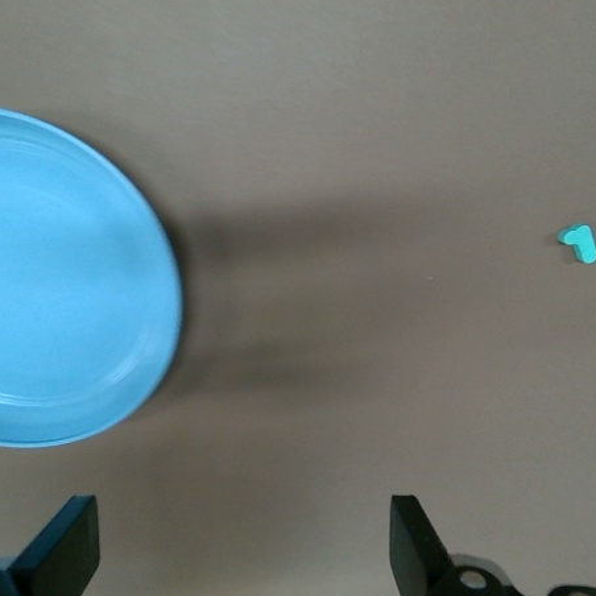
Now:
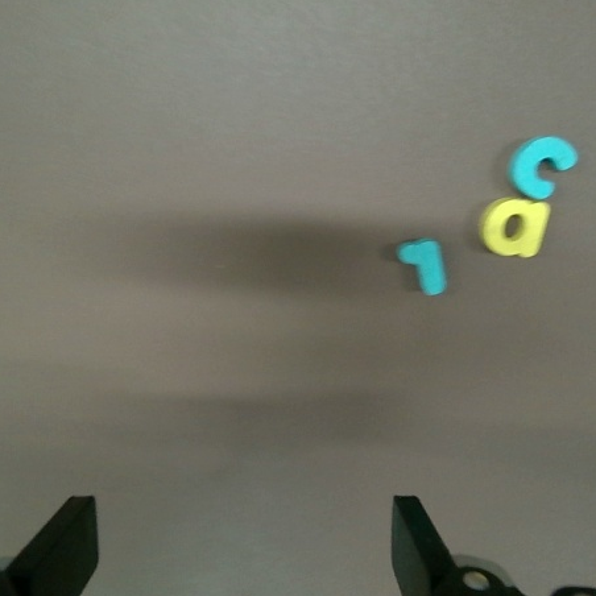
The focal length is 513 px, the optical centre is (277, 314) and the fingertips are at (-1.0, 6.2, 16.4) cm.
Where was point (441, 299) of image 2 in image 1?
out of view
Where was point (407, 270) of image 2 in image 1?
[569, 249]
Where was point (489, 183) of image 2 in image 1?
out of view
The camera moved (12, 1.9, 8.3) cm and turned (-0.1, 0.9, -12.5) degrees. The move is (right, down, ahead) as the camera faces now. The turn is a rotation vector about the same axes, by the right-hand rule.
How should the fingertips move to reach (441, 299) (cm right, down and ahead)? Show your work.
In image 1: out of view, so can't triangulate
Depth ≈ 23.8 cm
Right of the camera = (x − centre x) × depth / focal length = (441 − 277) × 23.8 / 513 = 7.6 cm
Down from the camera = (y − centre y) × depth / focal length = (299 − 314) × 23.8 / 513 = -0.7 cm
Offset = (right, down, depth) − fingertips = (7.6, -0.7, 23.8) − (-1.0, 6.2, 16.4) = (8.6, -6.9, 7.4) cm
Between the fingers? no
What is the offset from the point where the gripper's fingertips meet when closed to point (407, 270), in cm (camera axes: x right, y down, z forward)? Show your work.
In image 1: (569, 249)
Lens distortion: small
With the camera's turn undone = (569, 249) rotated by (0.1, -0.9, 12.5) degrees = (566, 312)
Shift in x = 566 − 407 = 159 px
Pixels from centre = 566 − 277 = 289 px
Depth = (focal length × move right − pixels from centre × move ahead) / shift = (513 × 12 − 289 × 8.3) / 159 = (6156 − 2398.7) / 159 = 3757.3 / 159 = 23.6 cm
Right of the camera = (x − centre x) × depth / focal length = (407 − 277) × 23.6 / 513 = 6.0 cm
Down from the camera = (y − centre y) × depth / focal length = (270 − 314) × 23.6 / 513 = -2.0 cm
Offset = (right, down, depth) − fingertips = (6.0, -2.0, 23.6) − (-1.0, 6.2, 16.4) = (7.0, -8.2, 7.2) cm
Between the fingers? no
